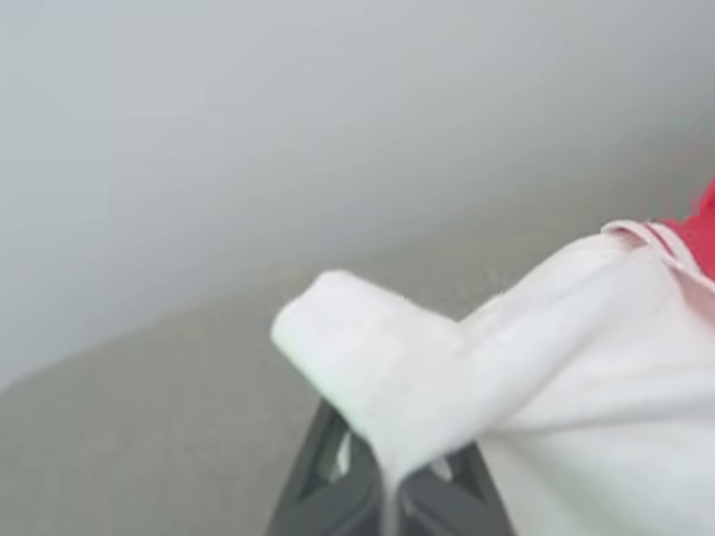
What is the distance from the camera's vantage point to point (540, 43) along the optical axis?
494mm

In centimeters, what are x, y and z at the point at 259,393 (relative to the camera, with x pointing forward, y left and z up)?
(39.1, 5.0, -6.4)

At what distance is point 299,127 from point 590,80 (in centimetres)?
20.7

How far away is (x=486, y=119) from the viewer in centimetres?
53.2

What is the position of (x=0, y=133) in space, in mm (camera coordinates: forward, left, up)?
(470, 217, 82)

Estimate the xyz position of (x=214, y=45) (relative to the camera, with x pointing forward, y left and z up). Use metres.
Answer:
(0.453, 0.085, 0.133)

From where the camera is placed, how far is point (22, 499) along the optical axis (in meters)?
0.39

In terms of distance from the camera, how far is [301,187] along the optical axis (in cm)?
54.6

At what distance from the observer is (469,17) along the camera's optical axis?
0.47m

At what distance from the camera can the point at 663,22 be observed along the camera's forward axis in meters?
0.50

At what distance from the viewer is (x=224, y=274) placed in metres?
0.59

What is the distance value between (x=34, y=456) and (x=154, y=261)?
0.20m

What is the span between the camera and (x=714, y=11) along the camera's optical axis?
500 millimetres

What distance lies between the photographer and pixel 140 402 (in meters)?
0.41
